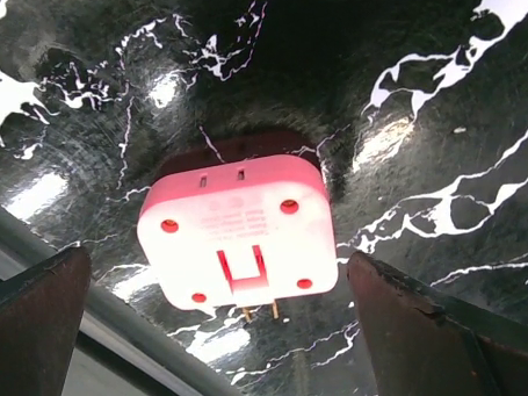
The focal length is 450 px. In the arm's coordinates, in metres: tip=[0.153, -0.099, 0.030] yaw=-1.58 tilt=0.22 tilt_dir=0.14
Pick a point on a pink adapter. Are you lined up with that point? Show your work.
Pink adapter: at (234, 232)
Going straight down, the gripper lands at: (219, 254)
Error right in the image ≈ 0.005 m
Error up in the image ≈ 0.010 m
Image right, in the arm's axes = (cos(yaw), sin(yaw)) = (cos(-1.58), sin(-1.58)) = (-0.009, -1.000)
Image up, in the arm's axes = (-sin(yaw), cos(yaw)) = (1.000, -0.009)
Move = error right * image right + error up * image up = 0.005 * (-0.009, -1.000) + 0.010 * (1.000, -0.009) = (0.010, -0.005) m
Goal = tip + move = (0.153, -0.099) + (0.010, -0.005) = (0.163, -0.104) m
Length of the move = sqrt(0.010^2 + (-0.005)^2) = 0.011 m
Lined up (within 0.02 m)? 0.011 < 0.02, so yes
